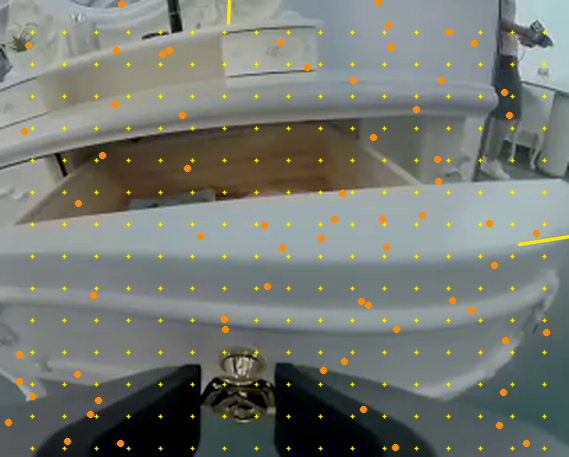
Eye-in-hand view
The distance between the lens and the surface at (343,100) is twenty-two centimetres.
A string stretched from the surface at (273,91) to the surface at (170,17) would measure thirty-seven centimetres.
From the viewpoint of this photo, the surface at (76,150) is twenty-five centimetres away.
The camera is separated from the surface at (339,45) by sixty-six centimetres.
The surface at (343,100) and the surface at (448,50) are fifty-eight centimetres apart.
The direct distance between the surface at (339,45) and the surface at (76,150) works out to sixty-eight centimetres.
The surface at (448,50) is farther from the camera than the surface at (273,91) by thirty-five centimetres.
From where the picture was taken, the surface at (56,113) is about forty-two centimetres away.
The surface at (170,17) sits thirty-nine centimetres from the camera.
